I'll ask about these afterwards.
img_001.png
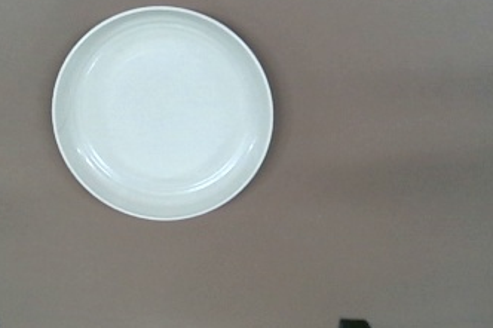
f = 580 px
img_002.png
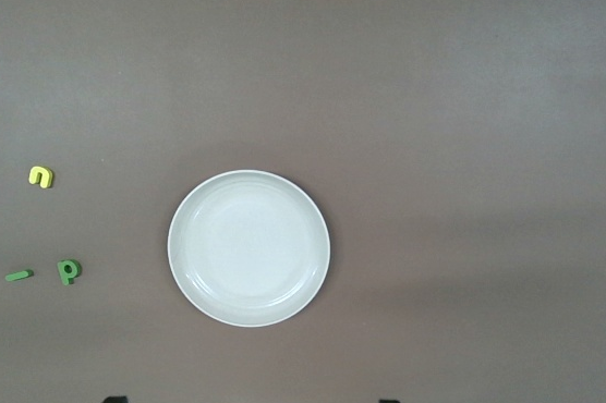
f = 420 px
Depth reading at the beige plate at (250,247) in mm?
The depth is 533 mm.
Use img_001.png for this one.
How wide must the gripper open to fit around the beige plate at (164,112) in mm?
Just about 199 mm.
